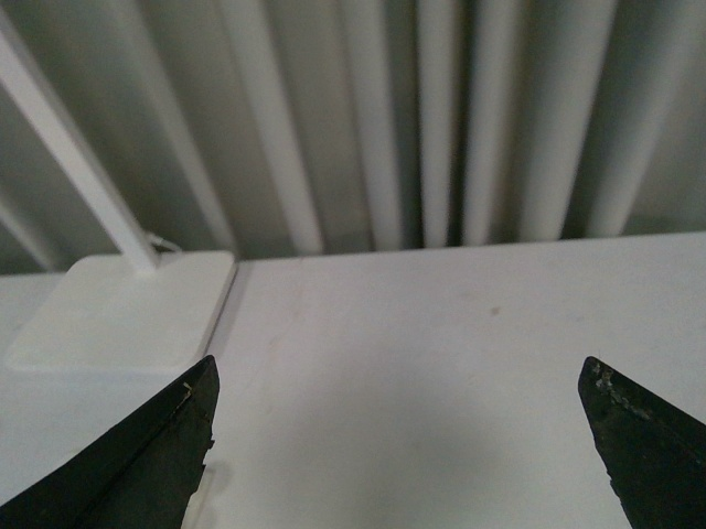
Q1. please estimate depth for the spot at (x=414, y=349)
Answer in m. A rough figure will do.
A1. ~0.43 m

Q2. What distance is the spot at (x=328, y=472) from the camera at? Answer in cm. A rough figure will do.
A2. ~35 cm

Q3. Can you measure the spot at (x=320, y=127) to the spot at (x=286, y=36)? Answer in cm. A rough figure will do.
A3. ~10 cm

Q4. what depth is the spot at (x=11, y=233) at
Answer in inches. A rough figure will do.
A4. ~24 in

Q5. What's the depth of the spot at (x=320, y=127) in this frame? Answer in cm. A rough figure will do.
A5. ~50 cm

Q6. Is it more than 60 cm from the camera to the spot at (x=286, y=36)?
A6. no

